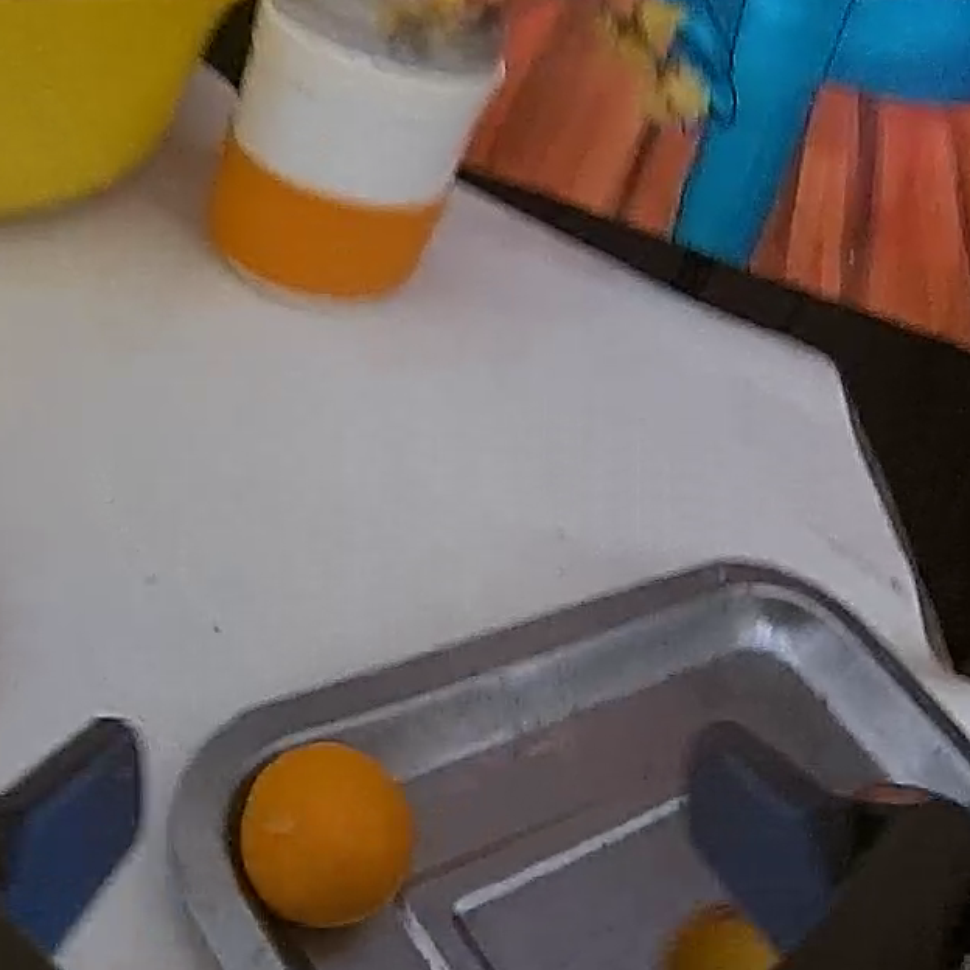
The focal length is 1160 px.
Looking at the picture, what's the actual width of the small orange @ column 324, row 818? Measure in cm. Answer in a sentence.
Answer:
Measured across, the small orange @ column 324, row 818 comes to 3.2 centimeters.
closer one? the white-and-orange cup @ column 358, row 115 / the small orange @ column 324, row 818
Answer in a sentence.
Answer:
Comparing how far the white-and-orange cup @ column 358, row 115 and the small orange @ column 324, row 818 are from the camera, the nearer is the small orange.
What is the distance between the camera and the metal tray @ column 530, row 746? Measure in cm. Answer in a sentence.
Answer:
From where the picture was taken, the metal tray @ column 530, row 746 is about 26.5 centimeters away.
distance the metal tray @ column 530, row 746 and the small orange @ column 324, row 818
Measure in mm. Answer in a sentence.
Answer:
The 3D distance between the metal tray @ column 530, row 746 and the small orange @ column 324, row 818 comes to 77 millimeters.
